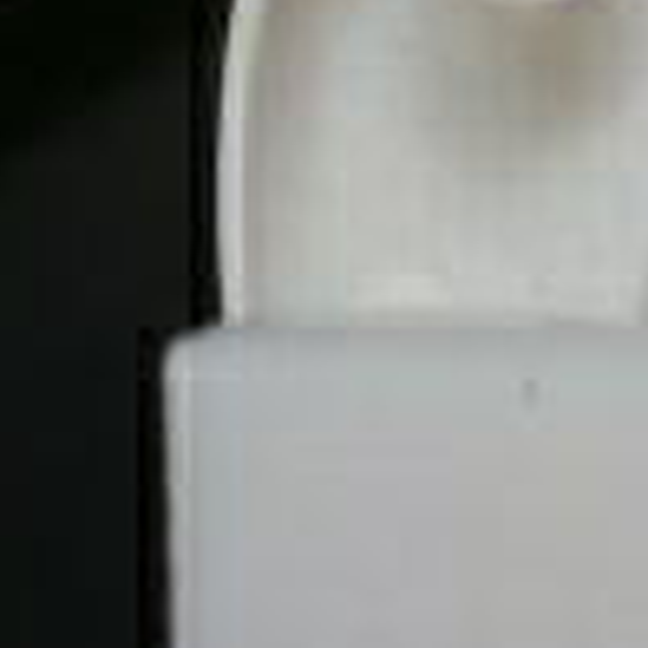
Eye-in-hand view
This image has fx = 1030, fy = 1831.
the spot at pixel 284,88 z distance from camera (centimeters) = 15.9
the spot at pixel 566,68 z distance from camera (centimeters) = 16.4
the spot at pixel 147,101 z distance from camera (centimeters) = 16.9
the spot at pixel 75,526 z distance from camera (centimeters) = 17.3
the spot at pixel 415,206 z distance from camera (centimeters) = 16.5
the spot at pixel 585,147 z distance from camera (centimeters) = 16.5
